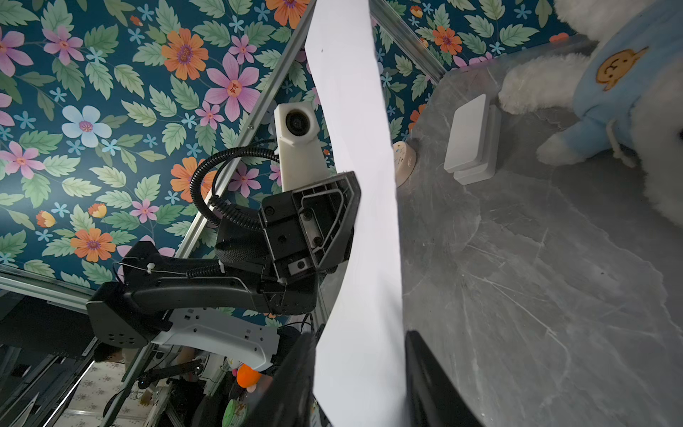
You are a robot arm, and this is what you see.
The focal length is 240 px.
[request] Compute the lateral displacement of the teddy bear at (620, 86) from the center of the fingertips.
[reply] Maybe 0.261 m right.
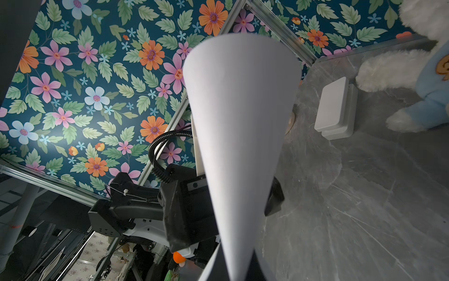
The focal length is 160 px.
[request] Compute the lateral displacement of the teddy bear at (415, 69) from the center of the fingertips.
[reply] Maybe 0.317 m right.
